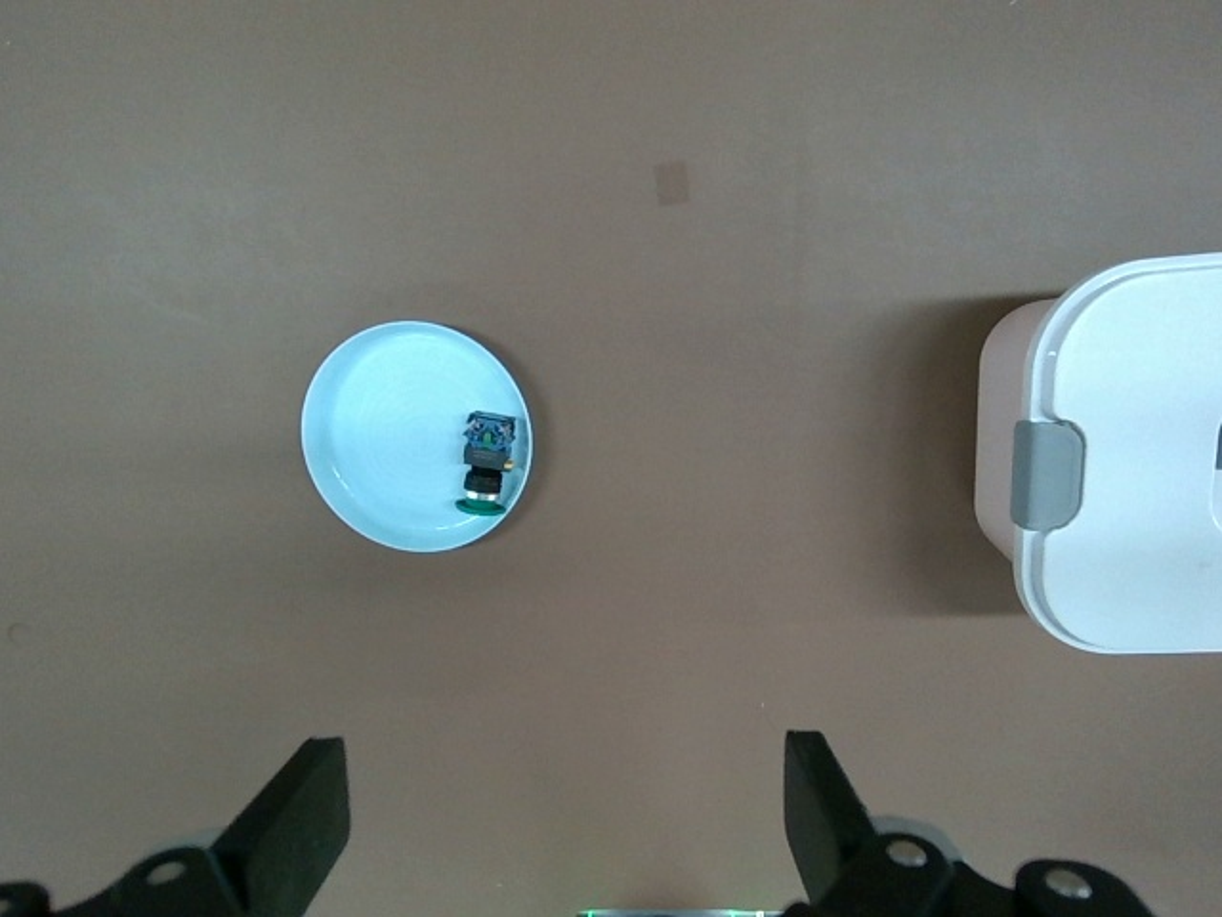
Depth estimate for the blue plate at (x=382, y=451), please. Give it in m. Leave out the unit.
0.604
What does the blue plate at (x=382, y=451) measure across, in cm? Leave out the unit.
18.3
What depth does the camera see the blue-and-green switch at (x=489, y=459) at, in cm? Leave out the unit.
57.2
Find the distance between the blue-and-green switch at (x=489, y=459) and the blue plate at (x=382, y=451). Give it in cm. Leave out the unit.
9.9
